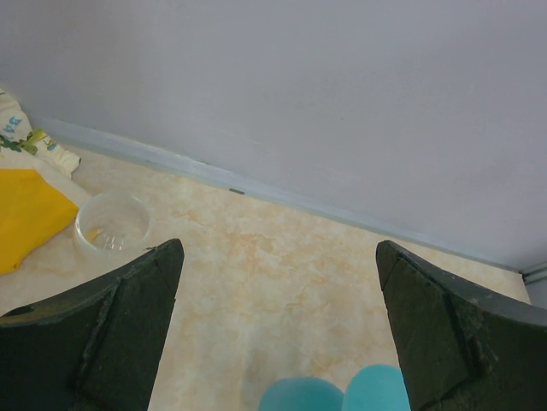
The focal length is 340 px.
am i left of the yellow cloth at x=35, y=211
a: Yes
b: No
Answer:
b
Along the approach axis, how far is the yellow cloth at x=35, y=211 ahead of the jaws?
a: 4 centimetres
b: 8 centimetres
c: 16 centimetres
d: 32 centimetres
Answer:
c
